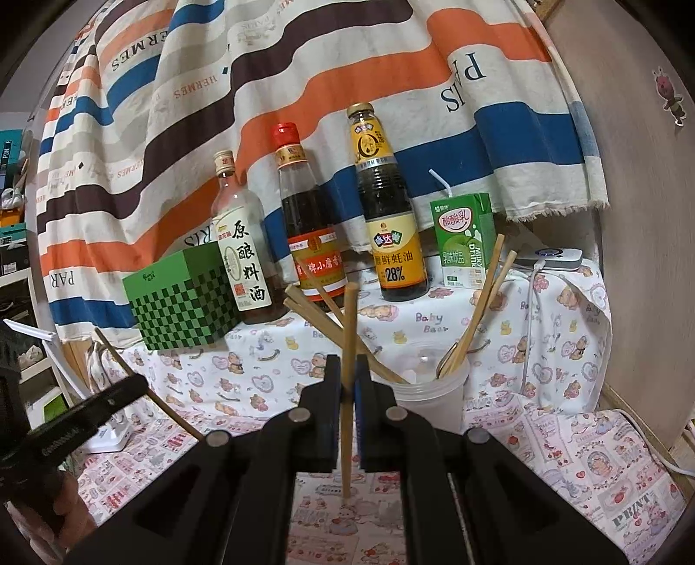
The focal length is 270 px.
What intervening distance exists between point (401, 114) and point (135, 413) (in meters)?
0.796

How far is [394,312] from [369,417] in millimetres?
222

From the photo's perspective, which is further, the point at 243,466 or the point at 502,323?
the point at 502,323

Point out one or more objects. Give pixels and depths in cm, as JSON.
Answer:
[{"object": "translucent plastic cup", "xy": [428, 398], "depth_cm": 21.2}]

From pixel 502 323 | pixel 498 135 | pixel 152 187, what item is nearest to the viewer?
pixel 498 135

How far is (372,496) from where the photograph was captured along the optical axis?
0.663ft

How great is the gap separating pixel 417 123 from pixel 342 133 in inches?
3.84

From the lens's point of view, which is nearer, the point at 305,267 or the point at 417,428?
the point at 417,428

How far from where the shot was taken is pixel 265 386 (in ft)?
1.177

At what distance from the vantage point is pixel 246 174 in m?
0.343

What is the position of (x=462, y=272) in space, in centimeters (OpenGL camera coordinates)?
(13.8, 2.5, -29.2)

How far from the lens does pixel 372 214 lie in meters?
0.290

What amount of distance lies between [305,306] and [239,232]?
7.61 inches

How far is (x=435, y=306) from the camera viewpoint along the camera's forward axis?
285mm

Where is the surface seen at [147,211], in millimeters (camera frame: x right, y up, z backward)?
(-344, 141, -351)

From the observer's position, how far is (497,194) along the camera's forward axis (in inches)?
10.71

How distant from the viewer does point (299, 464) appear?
0.066 meters

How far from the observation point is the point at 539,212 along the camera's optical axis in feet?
0.643
